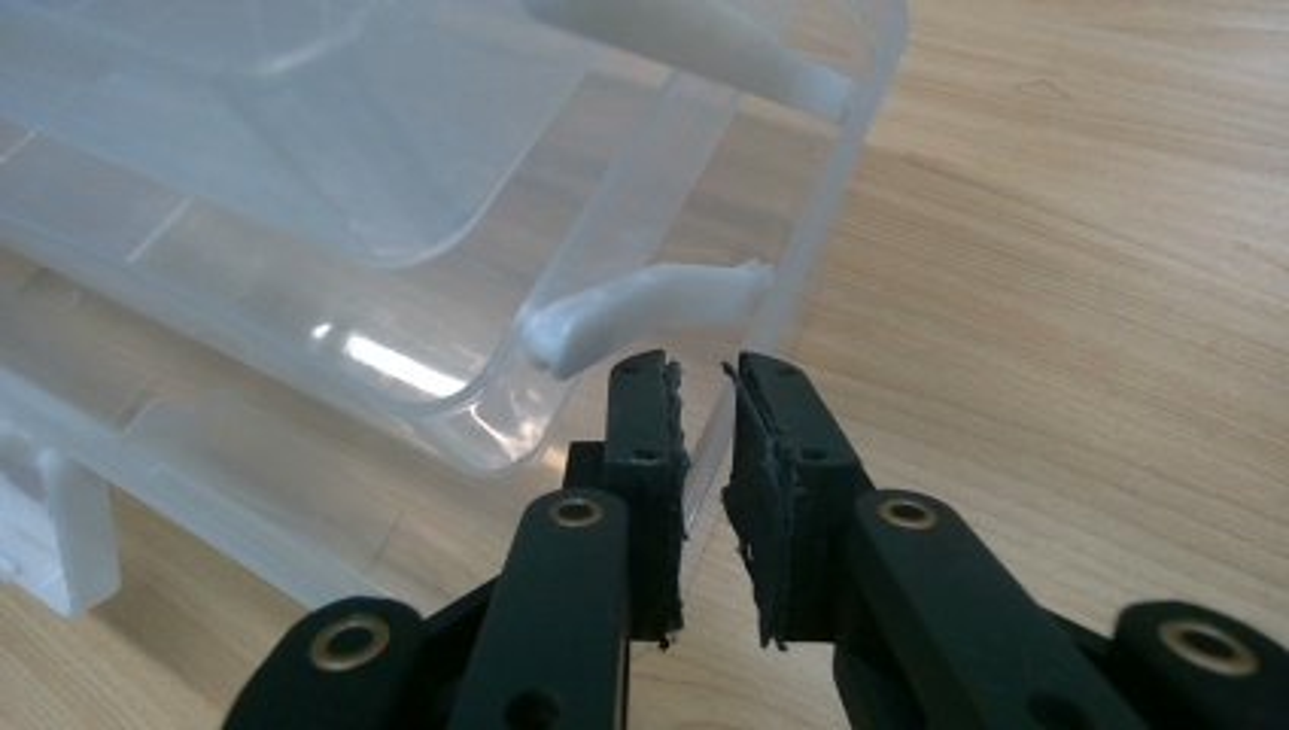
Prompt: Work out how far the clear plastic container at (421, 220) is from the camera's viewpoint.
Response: 26.7 centimeters

